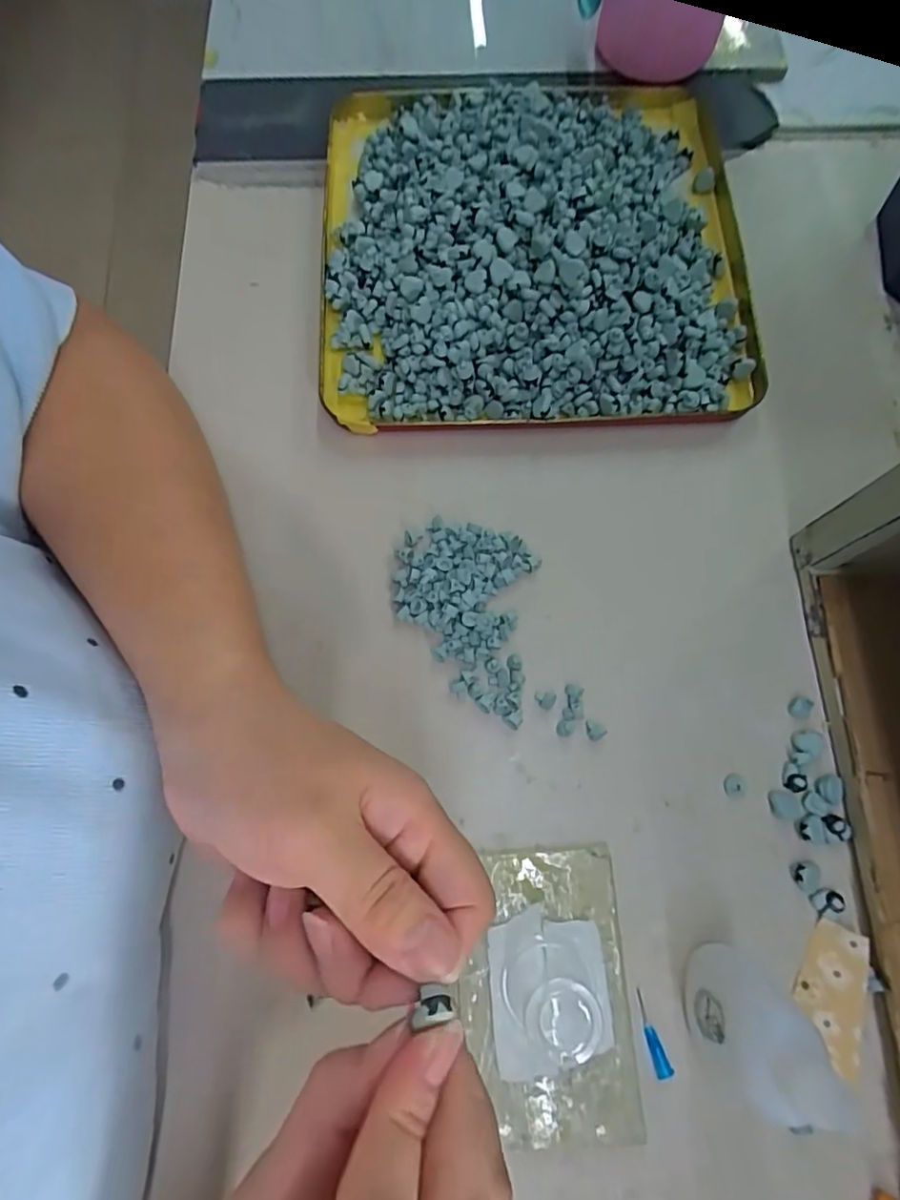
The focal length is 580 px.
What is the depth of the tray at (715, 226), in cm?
32.9
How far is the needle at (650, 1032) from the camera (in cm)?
23.4
